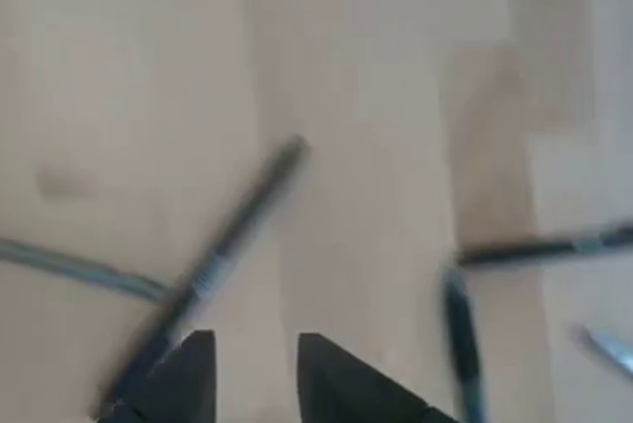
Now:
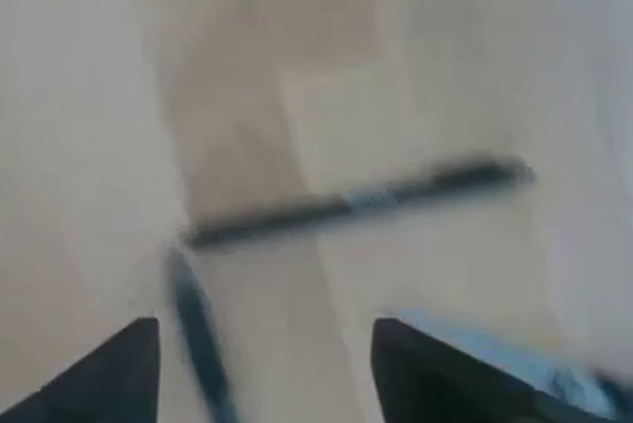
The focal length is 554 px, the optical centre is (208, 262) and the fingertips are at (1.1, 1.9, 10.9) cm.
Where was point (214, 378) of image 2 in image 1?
[467, 367]
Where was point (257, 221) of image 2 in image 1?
[503, 251]
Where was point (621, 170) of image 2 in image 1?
out of view
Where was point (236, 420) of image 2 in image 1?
[479, 398]
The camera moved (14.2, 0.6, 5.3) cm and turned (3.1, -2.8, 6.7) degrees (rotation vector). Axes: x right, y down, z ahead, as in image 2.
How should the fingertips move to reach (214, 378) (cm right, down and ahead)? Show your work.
In image 1: (467, 367)
Lens distortion: small
Without the rotation = (467, 367) rotated by (-3.1, 2.8, -6.7) degrees = (516, 368)
Parallax in x = 516 - 214 = 302 px
Pixels from centre = 516 - 208 = 308 px
Depth = (focal length · move right - pixels from centre · move ahead) / parallax = (554 · 14.2 - 308 · 5.3) / 302 = (7866.8 - 1632.4) / 302 = 6234.4 / 302 = 20.6 cm
Right of the camera = (x - centre x) · depth / focal length = (214 - 208) · 20.6 / 554 = 0.2 cm
Down from the camera = (y - centre y) · depth / focal length = (378 - 262) · 20.6 / 554 = 4.3 cm
From the fingertips = (right, down, depth) - fingertips = (0.2, 4.3, 20.6) - (1.1, 1.9, 10.9) = (-0.9, 2.4, 9.7) cm
Between the fingers? no
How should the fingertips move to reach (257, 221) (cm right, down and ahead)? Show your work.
In image 1: (503, 251)
Lens distortion: small
Without the rotation = (503, 251) rotated by (-3.1, 2.8, -6.7) degrees = (537, 244)
Parallax in x = 537 - 257 = 280 px
Pixels from centre = 537 - 208 = 329 px
Depth = (focal length · move right - pixels from centre · move ahead) / parallax = (554 · 14.2 - 329 · 5.3) / 280 = (7866.8 - 1743.7) / 280 = 6123.1 / 280 = 21.9 cm
Right of the camera = (x - centre x) · depth / focal length = (257 - 208) · 21.9 / 554 = 1.9 cm
Down from the camera = (y - centre y) · depth / focal length = (221 - 262) · 21.9 / 554 = -1.6 cm
From the fingertips = (right, down, depth) - fingertips = (1.9, -1.6, 21.9) - (1.1, 1.9, 10.9) = (0.8, -3.5, 11.0) cm
Between the fingers? no
